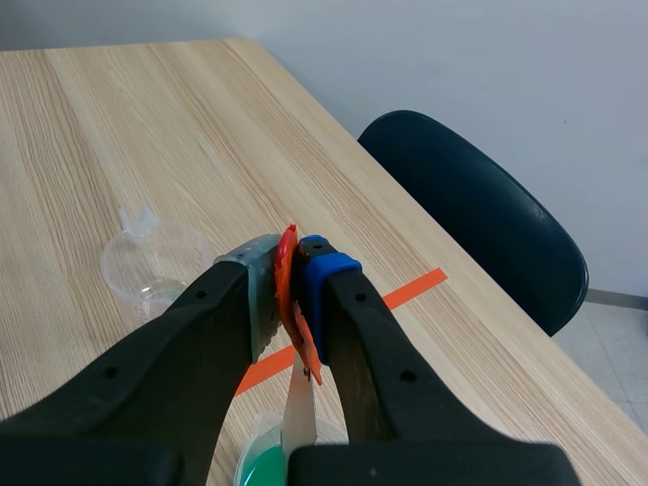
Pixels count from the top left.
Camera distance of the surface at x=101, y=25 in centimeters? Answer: About 81.3 cm.
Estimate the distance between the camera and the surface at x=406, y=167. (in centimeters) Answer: About 66.6 cm.
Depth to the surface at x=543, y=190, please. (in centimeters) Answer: About 114.8 cm.
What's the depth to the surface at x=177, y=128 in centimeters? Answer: About 60.4 cm.
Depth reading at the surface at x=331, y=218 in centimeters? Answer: About 56.0 cm.
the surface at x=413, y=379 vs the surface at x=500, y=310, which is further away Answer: The surface at x=500, y=310.
